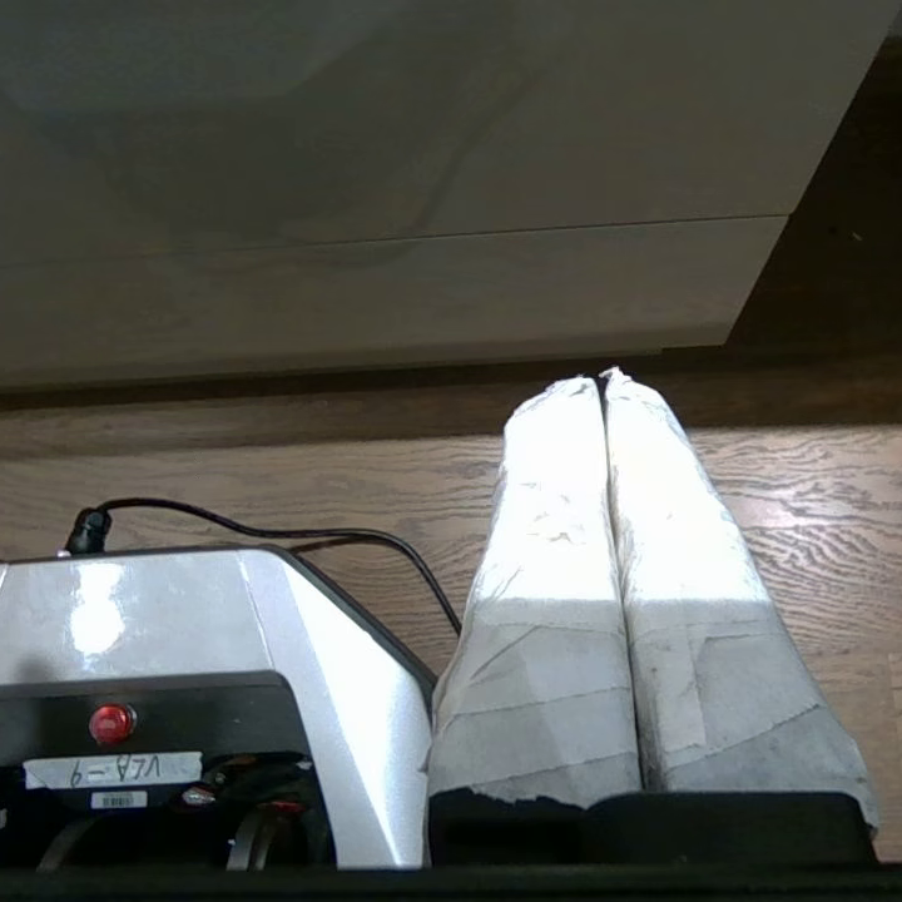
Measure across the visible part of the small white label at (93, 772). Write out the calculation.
Actual span ≈ 13.2 cm
Edge pixels: (25, 776), (201, 766)
Span in pixels = √((201 − 25)² + (776 − 766)²) = 176 px
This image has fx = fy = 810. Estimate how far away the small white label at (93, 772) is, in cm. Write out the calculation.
Distance = focal length × actual span ÷ span in pixels = 810 × 13.2 ÷ 176 = 60.8 cm
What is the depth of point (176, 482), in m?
0.90
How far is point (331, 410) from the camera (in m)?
0.91
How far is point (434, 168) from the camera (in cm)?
51.5
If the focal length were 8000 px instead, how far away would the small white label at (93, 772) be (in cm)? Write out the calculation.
Distance = focal length × actual span ÷ span in pixels = 8000 × 13.2 ÷ 176 = 600.0 cm
